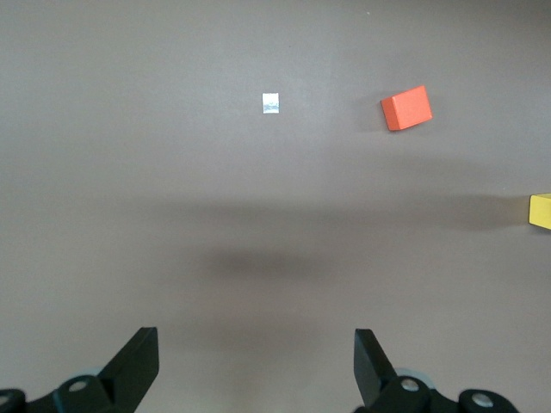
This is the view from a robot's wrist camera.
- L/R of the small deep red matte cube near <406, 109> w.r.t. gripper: Right
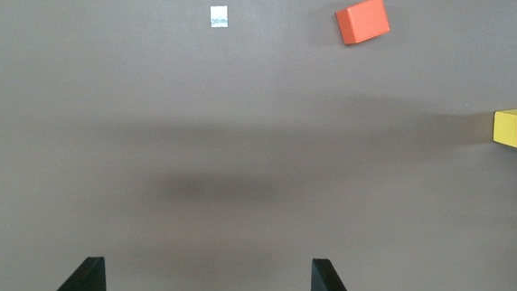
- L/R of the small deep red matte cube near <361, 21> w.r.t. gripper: Right
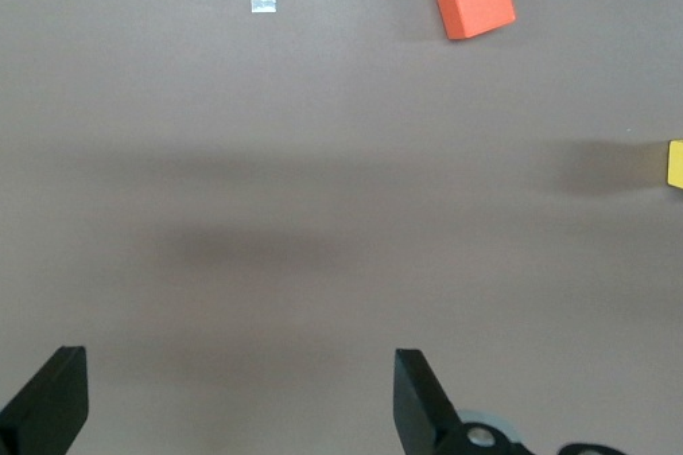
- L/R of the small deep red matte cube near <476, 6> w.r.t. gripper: Right
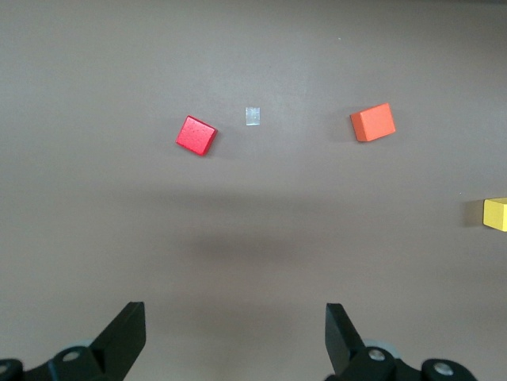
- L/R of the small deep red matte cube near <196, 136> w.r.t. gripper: Left
